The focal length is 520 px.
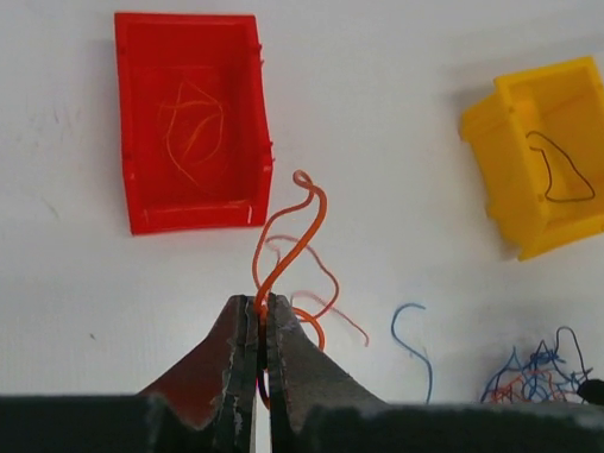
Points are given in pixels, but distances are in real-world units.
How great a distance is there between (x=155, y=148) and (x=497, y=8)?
1.431 feet

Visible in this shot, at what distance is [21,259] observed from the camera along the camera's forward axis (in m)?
0.445

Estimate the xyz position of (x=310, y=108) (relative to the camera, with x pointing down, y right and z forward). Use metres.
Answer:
(-0.122, 0.007, 0.538)

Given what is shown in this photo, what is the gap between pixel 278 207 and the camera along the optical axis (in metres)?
0.513

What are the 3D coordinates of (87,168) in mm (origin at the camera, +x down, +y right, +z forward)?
(-54, -201, 465)

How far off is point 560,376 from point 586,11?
44.4 cm

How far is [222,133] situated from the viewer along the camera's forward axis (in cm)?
49.9

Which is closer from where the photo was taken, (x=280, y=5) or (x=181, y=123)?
(x=181, y=123)

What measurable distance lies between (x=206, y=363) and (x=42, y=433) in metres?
0.060

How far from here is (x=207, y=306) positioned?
47.9 centimetres

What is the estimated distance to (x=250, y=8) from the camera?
21.26 inches

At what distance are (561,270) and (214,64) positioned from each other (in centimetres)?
43.2

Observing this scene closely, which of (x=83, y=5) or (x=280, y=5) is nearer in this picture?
(x=83, y=5)

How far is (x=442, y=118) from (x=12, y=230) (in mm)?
452

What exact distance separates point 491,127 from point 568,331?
237 millimetres

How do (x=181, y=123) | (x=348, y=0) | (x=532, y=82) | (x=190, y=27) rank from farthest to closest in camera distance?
(x=348, y=0), (x=532, y=82), (x=181, y=123), (x=190, y=27)

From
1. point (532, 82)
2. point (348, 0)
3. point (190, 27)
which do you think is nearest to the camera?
point (190, 27)

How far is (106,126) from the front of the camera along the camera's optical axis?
47.7 cm

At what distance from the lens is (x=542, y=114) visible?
596mm

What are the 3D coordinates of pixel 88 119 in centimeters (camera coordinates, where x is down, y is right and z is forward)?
(-10.1, -20.3, 47.3)

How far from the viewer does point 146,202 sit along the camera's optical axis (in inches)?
18.25

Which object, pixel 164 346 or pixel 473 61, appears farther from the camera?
pixel 473 61

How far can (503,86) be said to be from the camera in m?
0.507
